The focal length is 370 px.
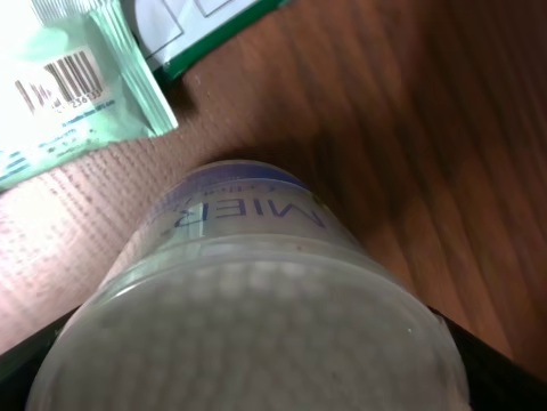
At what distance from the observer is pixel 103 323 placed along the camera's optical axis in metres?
0.057

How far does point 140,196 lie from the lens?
14.7 centimetres

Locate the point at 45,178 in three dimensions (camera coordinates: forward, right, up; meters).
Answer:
(0.140, -0.090, 0.011)

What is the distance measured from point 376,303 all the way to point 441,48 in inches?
4.87

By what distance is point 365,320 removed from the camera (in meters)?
0.063

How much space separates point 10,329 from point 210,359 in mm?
146

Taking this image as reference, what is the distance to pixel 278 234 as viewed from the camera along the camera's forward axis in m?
0.065

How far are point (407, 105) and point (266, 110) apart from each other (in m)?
0.057

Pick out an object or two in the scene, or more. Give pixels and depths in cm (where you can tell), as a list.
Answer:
- pale green pack (26, 103): 10.6 cm
- clear round tub (254, 308)

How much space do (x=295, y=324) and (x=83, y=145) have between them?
0.306 ft

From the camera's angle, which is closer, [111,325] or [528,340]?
[111,325]

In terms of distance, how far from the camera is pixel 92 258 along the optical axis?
152mm

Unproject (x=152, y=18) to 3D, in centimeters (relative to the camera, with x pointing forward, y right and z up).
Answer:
(11.9, -4.0, 6.2)

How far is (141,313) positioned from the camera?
0.058m

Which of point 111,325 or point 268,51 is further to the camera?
point 268,51

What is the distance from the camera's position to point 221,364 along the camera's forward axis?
0.060 m

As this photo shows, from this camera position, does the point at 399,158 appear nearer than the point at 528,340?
Yes

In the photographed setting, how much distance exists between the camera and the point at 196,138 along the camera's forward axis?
0.144m
